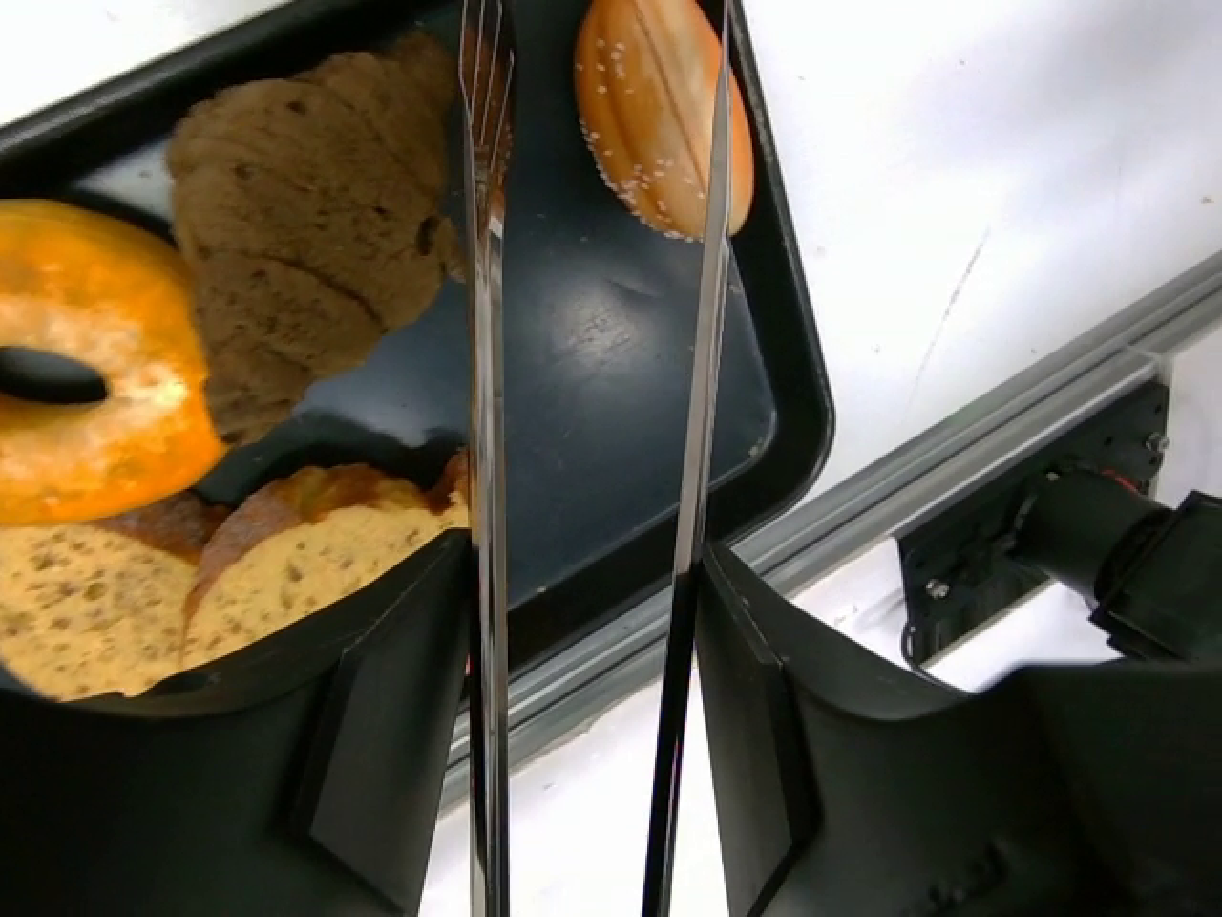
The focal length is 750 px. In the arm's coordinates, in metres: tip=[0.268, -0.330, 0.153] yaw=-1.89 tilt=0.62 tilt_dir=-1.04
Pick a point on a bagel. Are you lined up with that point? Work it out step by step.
Bagel: at (96, 291)
Spot straight below the gripper: (430, 362)
Offset right in the image ≈ -0.088 m
Offset up in the image ≈ 0.039 m
Image right, in the arm's axes = (cos(yaw), sin(yaw)) = (cos(-1.89), sin(-1.89)) = (-0.314, -0.949)
Image up, in the arm's axes = (-sin(yaw), cos(yaw)) = (0.949, -0.314)
Move = offset right * image right + offset up * image up = -0.088 * (-0.314, -0.949) + 0.039 * (0.949, -0.314) = (0.065, 0.071) m
New position = tip + move = (0.268, -0.330) + (0.065, 0.071) = (0.333, -0.259) m
Distance to move = sqrt(0.065^2 + 0.071^2) = 0.096 m
Lined up (within 0.02 m)? 0.096 >= 0.02, so no
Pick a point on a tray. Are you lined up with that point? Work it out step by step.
Tray: at (600, 295)
Spot straight below the gripper: (430, 362)
Offset right in the image ≈ 0.063 m
Offset up in the image ≈ 0.019 m
Image right, in the arm's axes = (cos(yaw), sin(yaw)) = (cos(-1.89), sin(-1.89)) = (-0.314, -0.949)
Image up, in the arm's axes = (-sin(yaw), cos(yaw)) = (0.949, -0.314)
Move = offset right * image right + offset up * image up = 0.063 * (-0.314, -0.949) + 0.019 * (0.949, -0.314) = (-0.002, -0.066) m
New position = tip + move = (0.268, -0.330) + (-0.002, -0.066) = (0.266, -0.396) m
Distance to move = sqrt((-0.002)^2 + (-0.066)^2) = 0.066 m
Lined up (within 0.02 m)? 0.066 >= 0.02, so no
